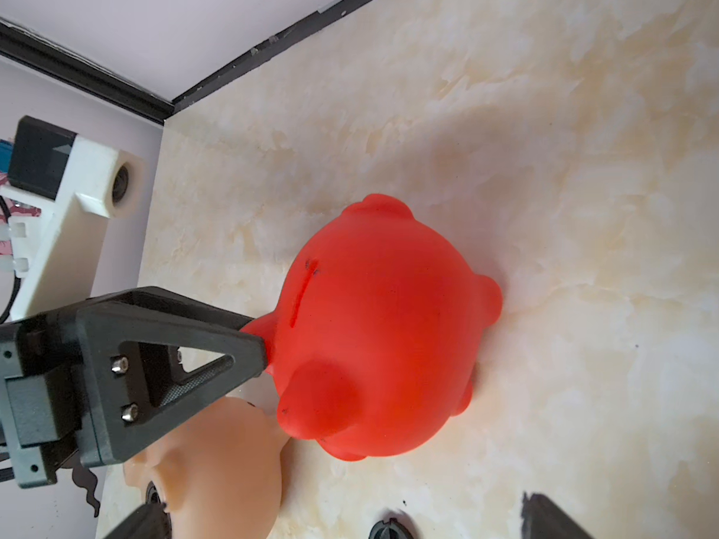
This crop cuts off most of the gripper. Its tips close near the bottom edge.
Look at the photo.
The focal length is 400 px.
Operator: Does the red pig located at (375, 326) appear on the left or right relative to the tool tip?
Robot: right
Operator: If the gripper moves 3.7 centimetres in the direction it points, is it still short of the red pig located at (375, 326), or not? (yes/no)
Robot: yes
